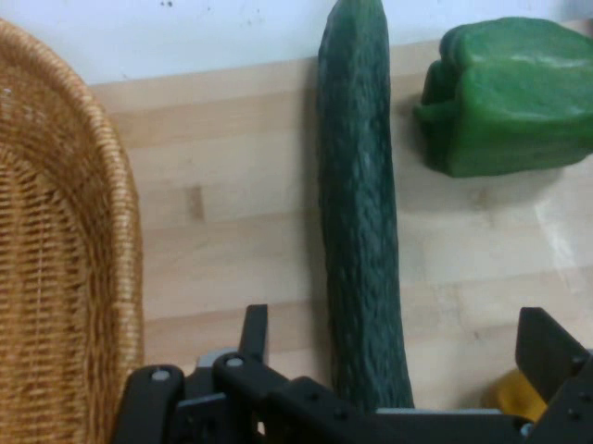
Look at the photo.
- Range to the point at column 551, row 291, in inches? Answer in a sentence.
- The point at column 551, row 291 sits 10.6 in from the camera.
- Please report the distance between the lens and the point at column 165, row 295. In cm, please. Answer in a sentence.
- From the lens, the point at column 165, row 295 is about 27.8 cm away.
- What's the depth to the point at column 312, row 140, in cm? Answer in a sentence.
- The point at column 312, row 140 has a depth from the camera of 29.8 cm.
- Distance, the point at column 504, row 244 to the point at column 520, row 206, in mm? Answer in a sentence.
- The direct distance between the point at column 504, row 244 and the point at column 520, row 206 works out to 22 mm.
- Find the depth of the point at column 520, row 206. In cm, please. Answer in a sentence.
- The point at column 520, row 206 is at a depth of 28.3 cm.
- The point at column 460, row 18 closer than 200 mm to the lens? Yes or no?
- No
